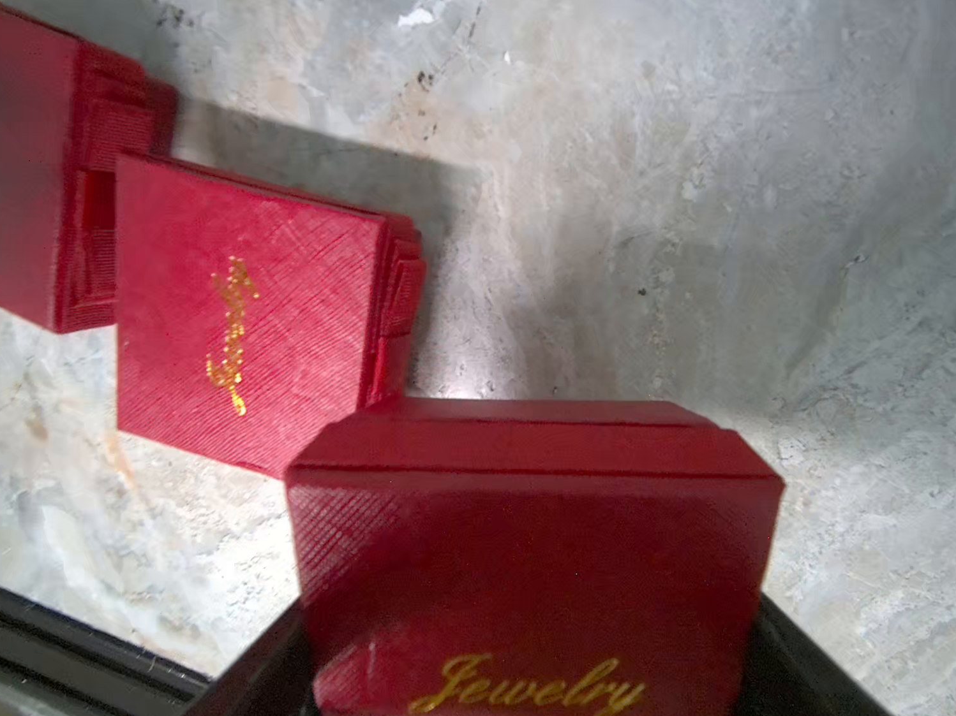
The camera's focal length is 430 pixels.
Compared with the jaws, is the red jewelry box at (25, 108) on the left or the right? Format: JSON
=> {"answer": "left"}
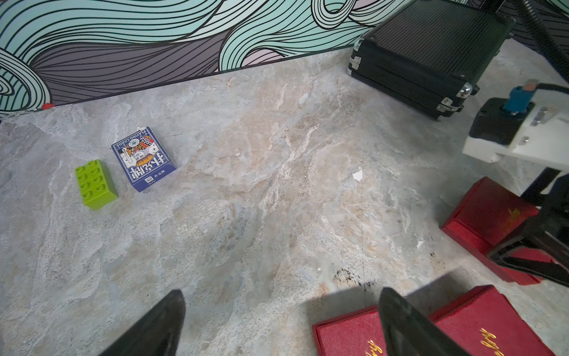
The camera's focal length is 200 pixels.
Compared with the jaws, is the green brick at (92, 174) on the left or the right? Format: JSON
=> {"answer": "left"}
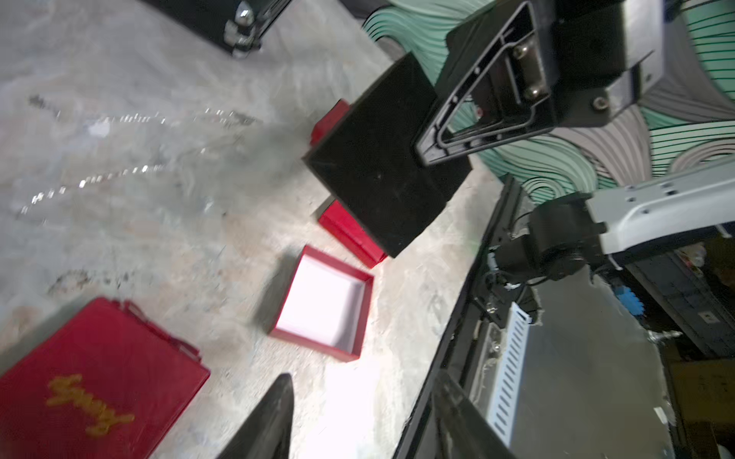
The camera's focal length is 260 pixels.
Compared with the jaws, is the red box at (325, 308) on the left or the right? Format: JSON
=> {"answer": "left"}
